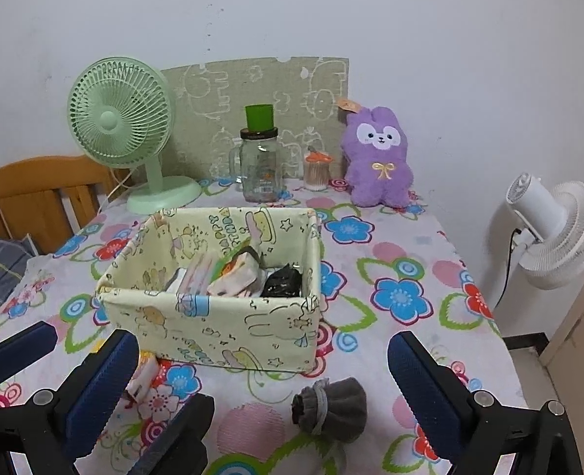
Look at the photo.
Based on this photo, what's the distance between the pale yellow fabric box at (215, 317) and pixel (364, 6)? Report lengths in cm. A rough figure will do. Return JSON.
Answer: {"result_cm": 65}
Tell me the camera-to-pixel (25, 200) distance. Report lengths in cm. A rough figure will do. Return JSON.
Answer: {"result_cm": 73}
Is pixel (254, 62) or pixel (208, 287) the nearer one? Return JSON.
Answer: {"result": "pixel (208, 287)"}
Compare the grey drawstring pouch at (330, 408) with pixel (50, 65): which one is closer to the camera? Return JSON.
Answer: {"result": "grey drawstring pouch at (330, 408)"}
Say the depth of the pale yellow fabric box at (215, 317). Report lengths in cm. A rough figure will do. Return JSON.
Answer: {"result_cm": 22}
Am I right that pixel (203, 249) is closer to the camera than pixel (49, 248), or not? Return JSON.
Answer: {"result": true}
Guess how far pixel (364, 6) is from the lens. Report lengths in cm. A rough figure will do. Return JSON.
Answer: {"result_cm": 49}
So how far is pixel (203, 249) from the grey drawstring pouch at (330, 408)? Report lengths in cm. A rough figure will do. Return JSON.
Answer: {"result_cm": 25}
